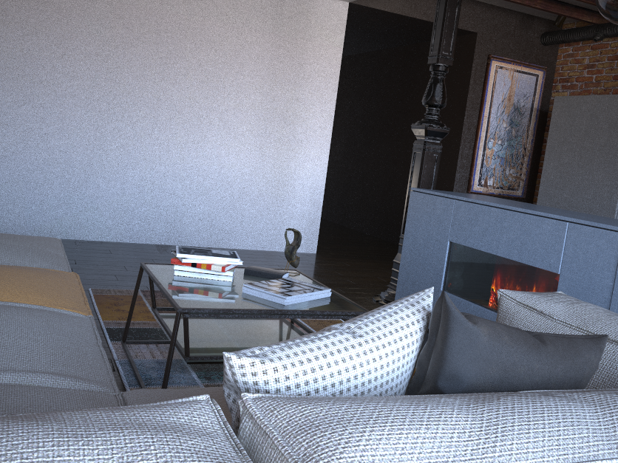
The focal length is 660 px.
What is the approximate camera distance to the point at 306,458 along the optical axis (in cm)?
75

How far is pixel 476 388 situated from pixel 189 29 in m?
5.08

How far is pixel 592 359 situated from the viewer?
4.24ft

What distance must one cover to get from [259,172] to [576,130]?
294 cm

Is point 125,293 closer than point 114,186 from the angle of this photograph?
Yes

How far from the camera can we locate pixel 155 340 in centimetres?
304

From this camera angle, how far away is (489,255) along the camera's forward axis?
356 centimetres

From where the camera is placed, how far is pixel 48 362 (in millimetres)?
1622

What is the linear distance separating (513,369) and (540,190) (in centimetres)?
558

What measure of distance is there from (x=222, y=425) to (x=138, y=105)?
5.09 m

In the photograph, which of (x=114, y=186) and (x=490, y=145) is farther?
(x=490, y=145)

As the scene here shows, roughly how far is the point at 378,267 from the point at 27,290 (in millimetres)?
4178

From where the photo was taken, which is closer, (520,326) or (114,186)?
(520,326)

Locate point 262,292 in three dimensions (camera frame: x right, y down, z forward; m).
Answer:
(-0.18, 0.24, 2.55)

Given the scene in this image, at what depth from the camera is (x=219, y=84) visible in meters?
5.80

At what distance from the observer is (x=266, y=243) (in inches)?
245

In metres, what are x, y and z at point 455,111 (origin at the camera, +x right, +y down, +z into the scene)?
(1.58, -1.29, 7.03)

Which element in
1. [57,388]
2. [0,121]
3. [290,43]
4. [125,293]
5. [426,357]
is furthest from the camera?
[290,43]

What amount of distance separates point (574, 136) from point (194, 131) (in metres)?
3.47

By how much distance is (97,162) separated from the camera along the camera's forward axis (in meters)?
5.50

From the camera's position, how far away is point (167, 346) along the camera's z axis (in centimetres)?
306

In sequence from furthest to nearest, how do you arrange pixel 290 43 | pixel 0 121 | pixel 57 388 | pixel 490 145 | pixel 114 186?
pixel 490 145, pixel 290 43, pixel 114 186, pixel 0 121, pixel 57 388

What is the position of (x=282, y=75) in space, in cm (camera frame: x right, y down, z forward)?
(-24, -143, 602)
